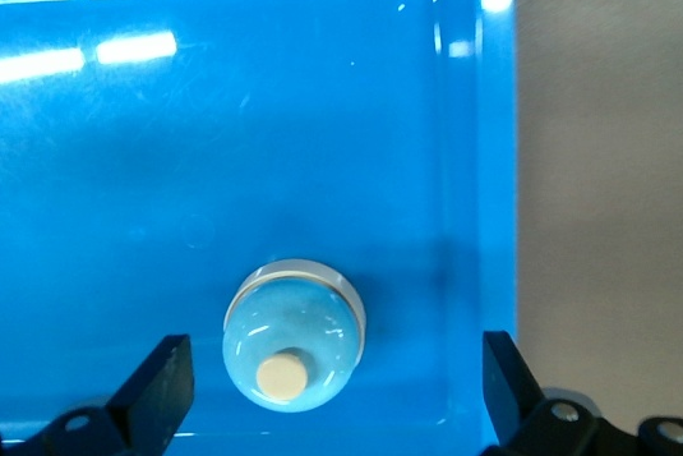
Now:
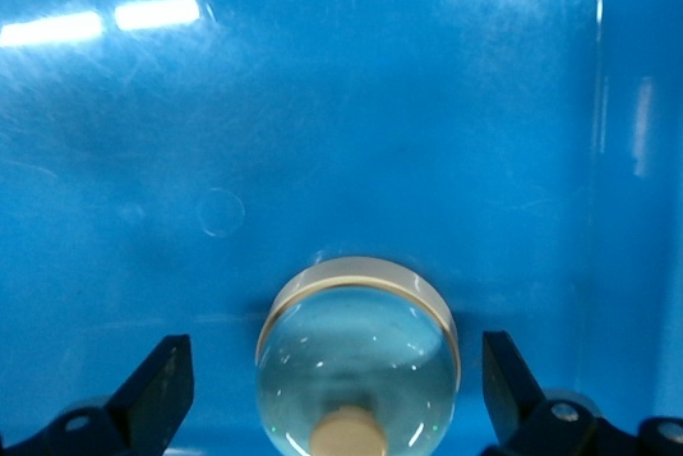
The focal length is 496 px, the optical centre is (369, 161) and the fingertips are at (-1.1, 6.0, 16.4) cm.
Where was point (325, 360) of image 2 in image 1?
[269, 326]
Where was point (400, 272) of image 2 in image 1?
[322, 269]
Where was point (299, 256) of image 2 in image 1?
[253, 259]
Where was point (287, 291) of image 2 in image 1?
[244, 285]
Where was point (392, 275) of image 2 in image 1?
[316, 270]
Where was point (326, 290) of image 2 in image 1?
[270, 281]
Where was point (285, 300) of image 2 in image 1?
[242, 290]
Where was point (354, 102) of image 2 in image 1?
[287, 144]
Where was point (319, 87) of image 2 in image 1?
[264, 131]
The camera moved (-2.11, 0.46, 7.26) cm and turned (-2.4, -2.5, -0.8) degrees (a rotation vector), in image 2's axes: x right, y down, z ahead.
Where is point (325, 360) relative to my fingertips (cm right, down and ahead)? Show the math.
In image 1: (269, 326)
Lens distortion: small
With the camera's turn undone = (269, 326) rotated by (2.4, 2.5, 0.8) degrees = (290, 301)
Parallax in y = 301 - 360 = -59 px
Pixels from centre = 301 - 161 = 140 px
Depth = (focal length · move down - pixels from centre · move ahead) / parallax = (496 · 0.46 - 140 · 7.26) / (-59) = (228.16 - 1016.4) / (-59) = -788.24 / (-59) = 13.4 cm
Right of the camera = (x - centre x) · depth / focal length = (325 - 369) · 13.4 / 496 = -1.2 cm
Down from the camera = (y - centre y) · depth / focal length = (360 - 161) · 13.4 / 496 = 5.4 cm
From the fingertips = (right, down, depth) - fingertips = (-1.2, 5.4, 13.4) - (-1.1, 6.0, 16.4) = (-0.1, -0.6, -3.0) cm
Between the fingers? maybe
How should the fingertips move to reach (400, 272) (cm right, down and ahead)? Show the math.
In image 1: (322, 269)
Lens distortion: small
With the camera's turn undone = (322, 269) rotated by (2.4, 2.5, 0.8) degrees = (343, 247)
Parallax in x = 343 - 400 = -57 px
Pixels from centre = 343 - 369 = -26 px
Depth = (focal length · move right - pixels from centre · move ahead) / parallax = (496 · (-2.11) - (-26) · 7.26) / (-57) = (-1046.56 - (-188.76)) / (-57) = -857.8 / (-57) = 15.0 cm
Right of the camera = (x - centre x) · depth / focal length = (400 - 369) · 15.0 / 496 = 0.9 cm
Down from the camera = (y - centre y) · depth / focal length = (272 - 161) · 15.0 / 496 = 3.4 cm
From the fingertips = (right, down, depth) - fingertips = (0.9, 3.4, 15.0) - (-1.1, 6.0, 16.4) = (2.0, -2.6, -1.4) cm
Between the fingers? no
